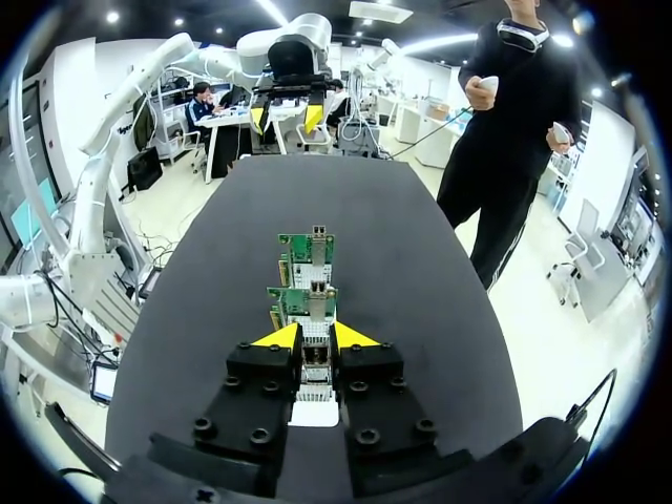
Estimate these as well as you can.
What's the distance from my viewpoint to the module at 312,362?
Roughly 4.7 inches from the viewpoint.
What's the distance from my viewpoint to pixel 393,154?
Roughly 120.4 inches from the viewpoint.
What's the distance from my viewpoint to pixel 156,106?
Roughly 84.5 inches from the viewpoint.
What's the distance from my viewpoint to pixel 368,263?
Roughly 16.5 inches from the viewpoint.
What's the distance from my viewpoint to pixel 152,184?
Roughly 93.4 inches from the viewpoint.
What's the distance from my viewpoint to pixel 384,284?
Roughly 15.1 inches from the viewpoint.
